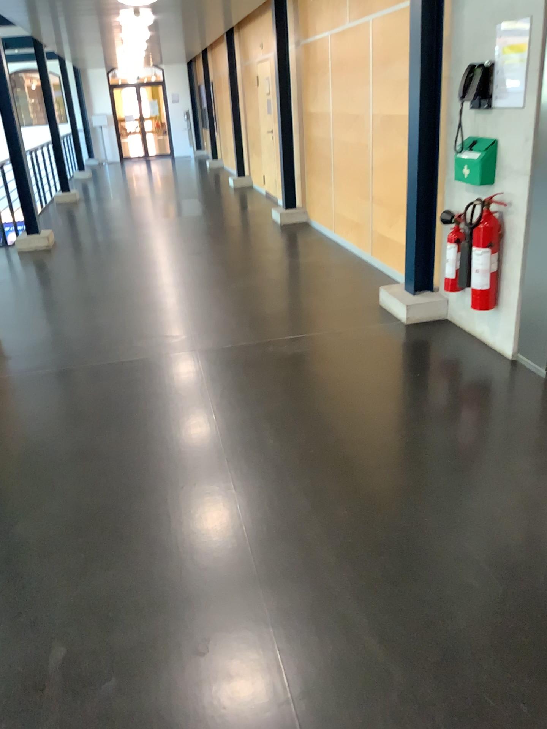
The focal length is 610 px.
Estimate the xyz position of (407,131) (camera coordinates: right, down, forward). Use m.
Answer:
(0.96, -1.60, 4.30)

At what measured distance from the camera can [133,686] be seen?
67.6 inches

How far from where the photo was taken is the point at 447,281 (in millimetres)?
4035

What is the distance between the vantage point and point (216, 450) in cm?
286

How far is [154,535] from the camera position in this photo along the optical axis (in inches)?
91.4

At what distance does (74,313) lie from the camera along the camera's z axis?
16.0 ft

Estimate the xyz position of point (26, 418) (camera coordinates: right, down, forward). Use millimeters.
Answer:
(-1326, 334, 3268)

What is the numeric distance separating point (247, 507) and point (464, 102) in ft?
8.93

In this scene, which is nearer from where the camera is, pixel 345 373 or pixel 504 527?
pixel 504 527

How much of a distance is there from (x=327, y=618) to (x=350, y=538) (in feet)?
1.26

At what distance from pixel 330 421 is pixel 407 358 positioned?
908 millimetres

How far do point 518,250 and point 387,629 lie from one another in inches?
88.9

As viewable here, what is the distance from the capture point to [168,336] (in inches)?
169

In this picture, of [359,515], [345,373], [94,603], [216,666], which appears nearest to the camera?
[216,666]

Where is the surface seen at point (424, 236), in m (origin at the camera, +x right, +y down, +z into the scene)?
(1.06, -0.84, 4.22)

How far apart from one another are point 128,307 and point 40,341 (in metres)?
0.81

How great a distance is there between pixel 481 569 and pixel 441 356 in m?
1.84

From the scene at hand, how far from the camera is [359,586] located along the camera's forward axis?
2.01 meters

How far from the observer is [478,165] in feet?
11.2

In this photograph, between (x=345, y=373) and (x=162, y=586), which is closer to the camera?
(x=162, y=586)

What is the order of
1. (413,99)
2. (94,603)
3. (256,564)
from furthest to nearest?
(413,99), (256,564), (94,603)

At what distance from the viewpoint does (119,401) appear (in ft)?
11.1
